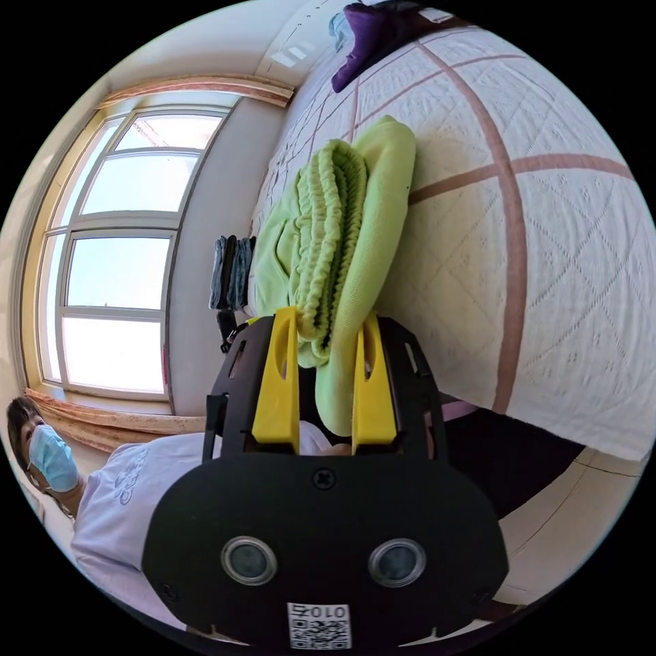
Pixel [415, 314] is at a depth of 14.1 centimetres.
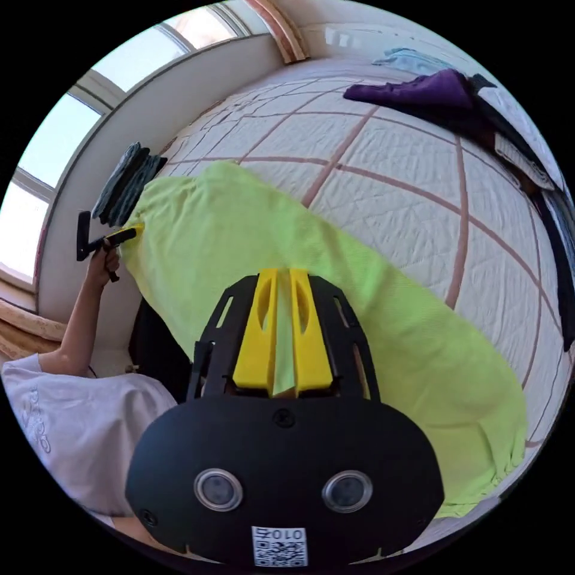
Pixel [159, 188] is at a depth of 28.6 centimetres.
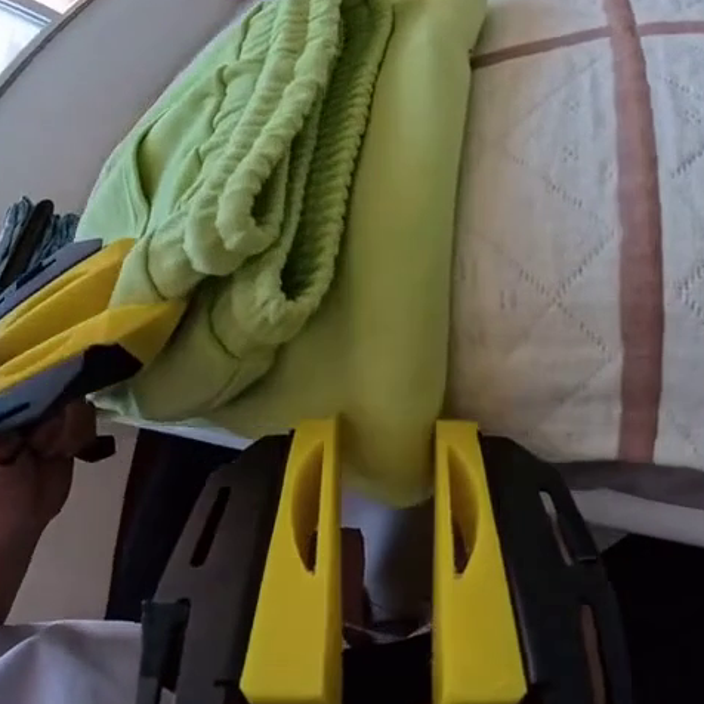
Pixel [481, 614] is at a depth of 5.9 centimetres.
